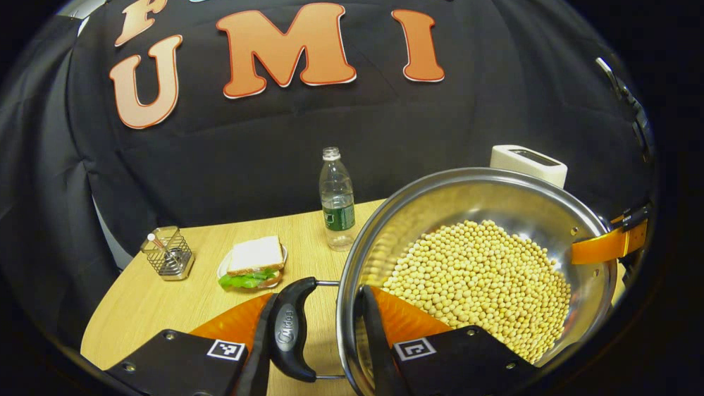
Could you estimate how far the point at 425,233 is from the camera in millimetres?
197

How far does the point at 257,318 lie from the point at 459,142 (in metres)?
0.71

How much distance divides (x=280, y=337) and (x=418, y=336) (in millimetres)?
61

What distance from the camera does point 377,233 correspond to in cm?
14.6

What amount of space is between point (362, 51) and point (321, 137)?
10.42 inches

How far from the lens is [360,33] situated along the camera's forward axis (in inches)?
15.11

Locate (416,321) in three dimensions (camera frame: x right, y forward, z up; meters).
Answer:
(0.032, 0.086, -0.065)

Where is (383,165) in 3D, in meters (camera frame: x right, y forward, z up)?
(0.086, 0.588, 0.096)

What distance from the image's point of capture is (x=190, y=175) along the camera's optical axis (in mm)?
465

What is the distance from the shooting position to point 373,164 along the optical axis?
0.58 m

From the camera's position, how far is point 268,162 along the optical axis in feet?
1.67

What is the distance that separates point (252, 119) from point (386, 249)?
45.2cm

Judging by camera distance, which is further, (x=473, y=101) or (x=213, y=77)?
(x=473, y=101)

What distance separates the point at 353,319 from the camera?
9.8 cm

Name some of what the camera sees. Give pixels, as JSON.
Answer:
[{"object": "steel pot", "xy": [478, 270]}, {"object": "white toaster", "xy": [528, 163]}, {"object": "water bottle", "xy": [337, 201]}, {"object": "sandwich", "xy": [251, 263]}, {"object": "wooden table", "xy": [175, 303]}, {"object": "wire basket", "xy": [166, 261]}]

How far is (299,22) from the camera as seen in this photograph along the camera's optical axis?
334mm

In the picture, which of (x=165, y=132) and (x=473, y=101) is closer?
(x=165, y=132)
